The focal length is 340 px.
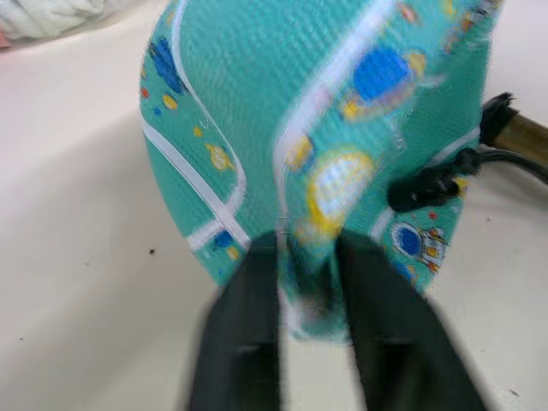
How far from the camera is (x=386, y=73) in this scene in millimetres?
79

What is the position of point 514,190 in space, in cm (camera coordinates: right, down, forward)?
(17.0, -0.8, 23.5)

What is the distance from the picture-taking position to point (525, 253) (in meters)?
0.209

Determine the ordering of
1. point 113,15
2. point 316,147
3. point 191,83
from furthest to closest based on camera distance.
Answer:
point 113,15
point 191,83
point 316,147

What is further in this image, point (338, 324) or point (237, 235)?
point (237, 235)

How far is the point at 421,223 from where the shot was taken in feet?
0.542

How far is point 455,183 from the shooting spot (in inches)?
6.03

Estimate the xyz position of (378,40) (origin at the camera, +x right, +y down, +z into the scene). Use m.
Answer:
(0.025, -0.038, 0.079)

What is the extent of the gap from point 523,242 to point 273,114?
21.2 cm

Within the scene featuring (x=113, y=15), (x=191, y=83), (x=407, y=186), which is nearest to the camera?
(x=191, y=83)

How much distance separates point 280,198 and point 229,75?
0.118 ft

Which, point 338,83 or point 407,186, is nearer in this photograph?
point 338,83

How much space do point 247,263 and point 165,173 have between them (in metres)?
0.079

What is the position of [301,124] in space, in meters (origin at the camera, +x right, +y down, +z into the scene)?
(0.006, -0.018, 0.077)

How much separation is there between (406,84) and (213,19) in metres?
0.055

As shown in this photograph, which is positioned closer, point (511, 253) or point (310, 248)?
point (310, 248)

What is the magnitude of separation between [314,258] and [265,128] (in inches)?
1.32

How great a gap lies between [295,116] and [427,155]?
117 millimetres

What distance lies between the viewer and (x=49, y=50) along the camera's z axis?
0.334m

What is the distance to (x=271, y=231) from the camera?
0.303 ft

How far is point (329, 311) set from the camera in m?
0.090

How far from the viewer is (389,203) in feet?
0.537

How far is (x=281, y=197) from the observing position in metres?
0.085
